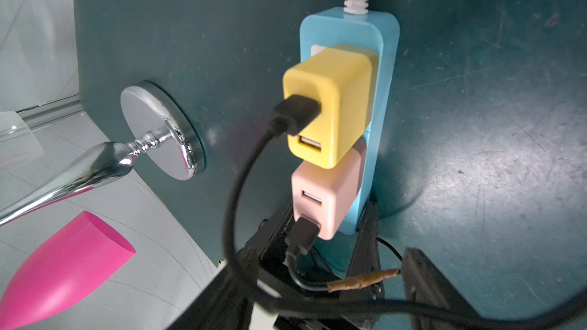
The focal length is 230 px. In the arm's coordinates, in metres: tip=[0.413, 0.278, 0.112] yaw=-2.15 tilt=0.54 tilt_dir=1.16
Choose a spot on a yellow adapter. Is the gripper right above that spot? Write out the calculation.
Yellow adapter: pixel (334, 78)
Spot straight below the gripper: (390, 145)
Error right in the image ≈ -0.015 m
Error up in the image ≈ 0.062 m
Image right, in the arm's axes = (cos(yaw), sin(yaw)) = (cos(-2.15), sin(-2.15)) = (-0.547, -0.837)
Image up, in the arm's axes = (-sin(yaw), cos(yaw)) = (0.837, -0.547)
Move = error right × image right + error up × image up = -0.015 × (-0.547, -0.837) + 0.062 × (0.837, -0.547) = (0.060, -0.021) m
Goal = tip + move = (0.413, 0.278) + (0.060, -0.021) = (0.473, 0.257) m
Distance to move = √(0.060² + (-0.021)²) = 0.064 m
Lined up (within 0.02 m)? 0.064 ≥ 0.02, so no
